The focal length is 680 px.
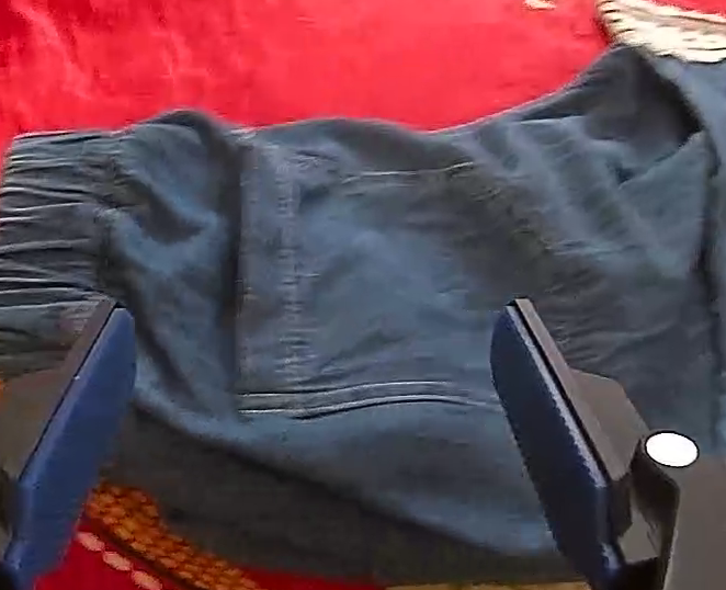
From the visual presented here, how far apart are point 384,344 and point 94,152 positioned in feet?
0.336

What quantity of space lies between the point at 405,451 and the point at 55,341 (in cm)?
9.2

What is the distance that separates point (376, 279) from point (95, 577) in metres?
0.126

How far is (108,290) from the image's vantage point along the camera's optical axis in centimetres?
17.0

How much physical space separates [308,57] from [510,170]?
0.421 feet

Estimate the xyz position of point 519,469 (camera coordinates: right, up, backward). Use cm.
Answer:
(4.4, -5.1, -18.5)

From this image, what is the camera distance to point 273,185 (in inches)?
8.36

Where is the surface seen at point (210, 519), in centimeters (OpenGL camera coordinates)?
(-3.9, -6.1, -17.0)

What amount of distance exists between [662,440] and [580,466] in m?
0.011

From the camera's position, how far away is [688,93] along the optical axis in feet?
0.927

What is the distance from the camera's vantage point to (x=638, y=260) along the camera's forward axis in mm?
222

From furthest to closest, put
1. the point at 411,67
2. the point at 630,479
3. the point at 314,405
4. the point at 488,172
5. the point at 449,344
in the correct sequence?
the point at 411,67 > the point at 488,172 > the point at 449,344 > the point at 314,405 > the point at 630,479

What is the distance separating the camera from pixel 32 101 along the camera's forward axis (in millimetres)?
273

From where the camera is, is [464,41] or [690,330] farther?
[464,41]

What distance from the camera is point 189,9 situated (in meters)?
0.331

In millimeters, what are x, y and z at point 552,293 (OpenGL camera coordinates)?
(63, -1, -220)

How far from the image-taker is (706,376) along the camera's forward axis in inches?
8.74

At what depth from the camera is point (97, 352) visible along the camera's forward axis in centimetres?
9.8

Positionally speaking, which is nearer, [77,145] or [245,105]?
[77,145]

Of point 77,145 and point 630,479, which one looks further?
point 77,145

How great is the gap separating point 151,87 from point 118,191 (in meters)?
0.129

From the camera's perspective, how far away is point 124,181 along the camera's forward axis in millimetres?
186

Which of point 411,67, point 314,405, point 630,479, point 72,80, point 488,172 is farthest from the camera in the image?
point 411,67
